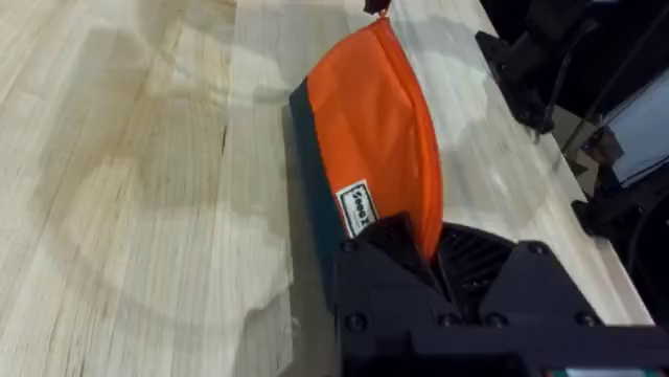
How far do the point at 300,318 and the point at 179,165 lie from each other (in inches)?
5.13

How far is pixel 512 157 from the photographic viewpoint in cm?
43.0

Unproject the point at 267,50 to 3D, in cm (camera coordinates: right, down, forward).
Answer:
(-6.0, -13.2, 35.5)

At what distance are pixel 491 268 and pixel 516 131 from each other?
37.3 cm

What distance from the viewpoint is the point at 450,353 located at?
10.3cm

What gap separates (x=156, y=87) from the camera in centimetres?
28.4

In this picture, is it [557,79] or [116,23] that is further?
[557,79]

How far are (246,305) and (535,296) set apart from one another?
6.38 inches

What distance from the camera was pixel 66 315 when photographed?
19.3cm

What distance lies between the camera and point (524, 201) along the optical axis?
398 mm

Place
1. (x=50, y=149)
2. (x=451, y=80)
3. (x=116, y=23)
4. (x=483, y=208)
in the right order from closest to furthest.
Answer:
1. (x=50, y=149)
2. (x=116, y=23)
3. (x=483, y=208)
4. (x=451, y=80)

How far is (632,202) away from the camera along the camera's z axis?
41.2 cm

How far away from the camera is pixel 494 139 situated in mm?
434

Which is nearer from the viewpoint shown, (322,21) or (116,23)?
(116,23)

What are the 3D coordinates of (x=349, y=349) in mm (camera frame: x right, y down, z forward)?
(6, 48, 116)

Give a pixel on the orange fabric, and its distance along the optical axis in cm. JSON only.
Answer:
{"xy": [376, 136], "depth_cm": 21.0}

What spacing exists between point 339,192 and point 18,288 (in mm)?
170

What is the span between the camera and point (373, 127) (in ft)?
0.70
